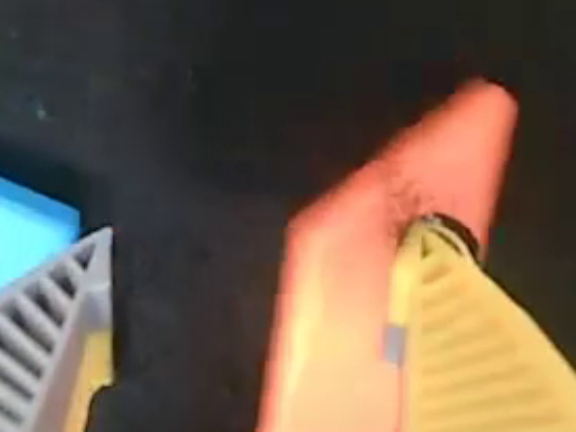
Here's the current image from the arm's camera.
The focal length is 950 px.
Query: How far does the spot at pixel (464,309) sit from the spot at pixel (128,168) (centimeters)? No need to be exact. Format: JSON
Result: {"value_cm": 5}
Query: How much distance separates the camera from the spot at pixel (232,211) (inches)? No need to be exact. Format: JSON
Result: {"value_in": 5}
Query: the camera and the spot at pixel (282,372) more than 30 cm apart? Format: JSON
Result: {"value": false}
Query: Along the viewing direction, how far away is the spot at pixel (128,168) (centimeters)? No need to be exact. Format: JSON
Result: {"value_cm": 13}
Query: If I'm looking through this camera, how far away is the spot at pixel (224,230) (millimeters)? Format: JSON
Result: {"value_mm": 139}
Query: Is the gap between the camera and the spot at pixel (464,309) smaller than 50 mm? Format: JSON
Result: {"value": false}
